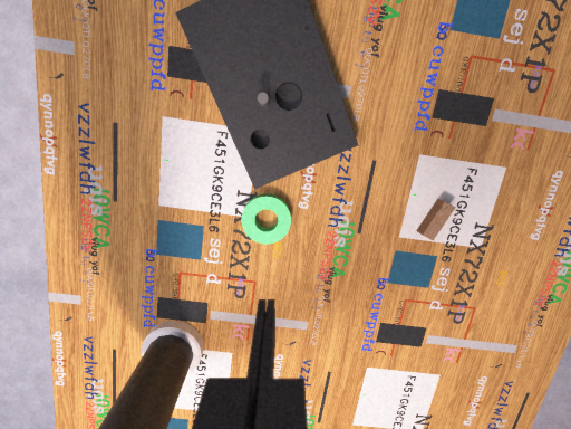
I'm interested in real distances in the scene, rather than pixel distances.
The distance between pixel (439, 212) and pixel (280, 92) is 27 cm.
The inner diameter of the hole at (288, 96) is 3 cm.
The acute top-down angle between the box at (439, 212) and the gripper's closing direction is 62 deg.
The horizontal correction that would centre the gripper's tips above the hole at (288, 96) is 13 cm.
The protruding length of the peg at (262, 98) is 3 cm.
